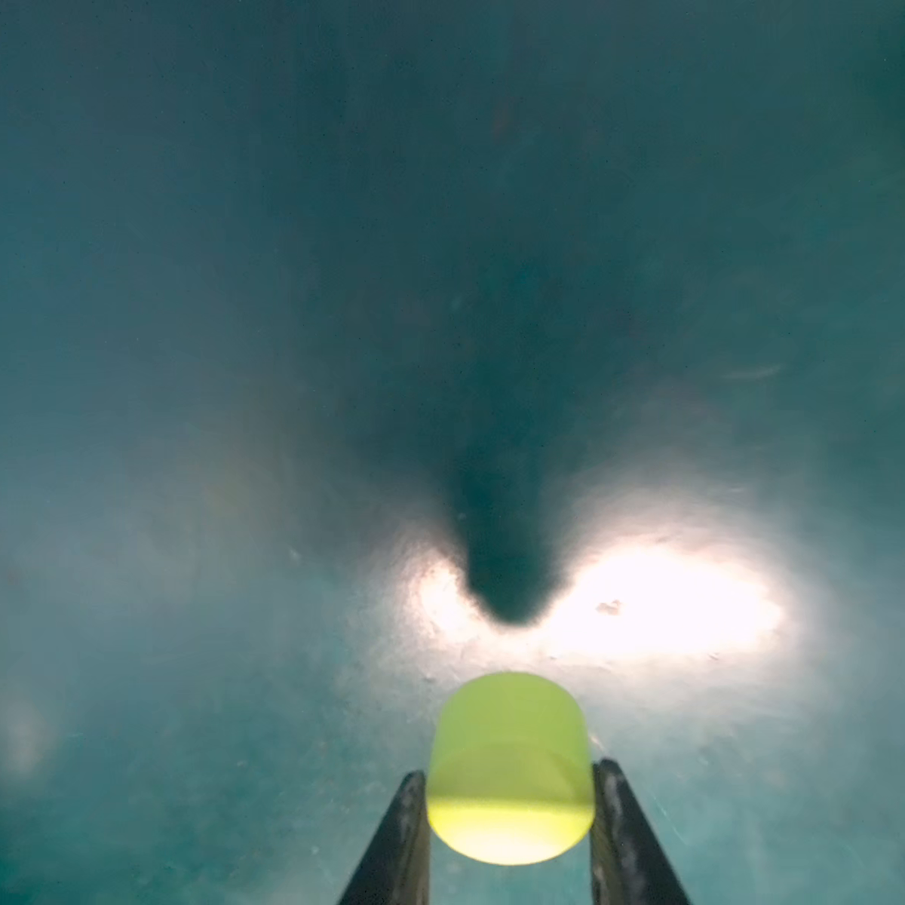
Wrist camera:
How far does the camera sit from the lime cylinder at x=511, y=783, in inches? Depth: 3.4in.
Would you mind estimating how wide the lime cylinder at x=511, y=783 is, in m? About 0.028m.
